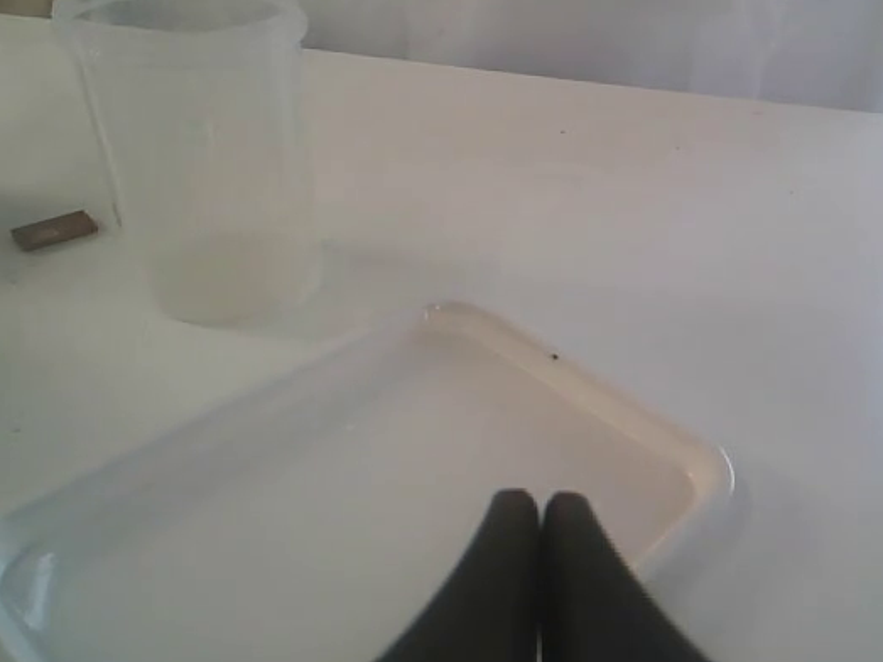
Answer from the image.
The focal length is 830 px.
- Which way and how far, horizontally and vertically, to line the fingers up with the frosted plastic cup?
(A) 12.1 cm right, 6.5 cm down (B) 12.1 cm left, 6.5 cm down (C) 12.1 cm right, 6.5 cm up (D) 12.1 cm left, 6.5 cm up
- D
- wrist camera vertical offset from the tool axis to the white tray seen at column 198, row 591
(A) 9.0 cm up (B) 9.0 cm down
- B
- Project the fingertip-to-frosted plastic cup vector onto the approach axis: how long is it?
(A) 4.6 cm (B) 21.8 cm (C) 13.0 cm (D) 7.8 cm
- B
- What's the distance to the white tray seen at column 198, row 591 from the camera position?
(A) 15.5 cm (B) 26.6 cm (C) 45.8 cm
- B
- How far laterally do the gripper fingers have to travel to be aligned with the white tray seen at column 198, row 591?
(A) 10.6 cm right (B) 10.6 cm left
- B
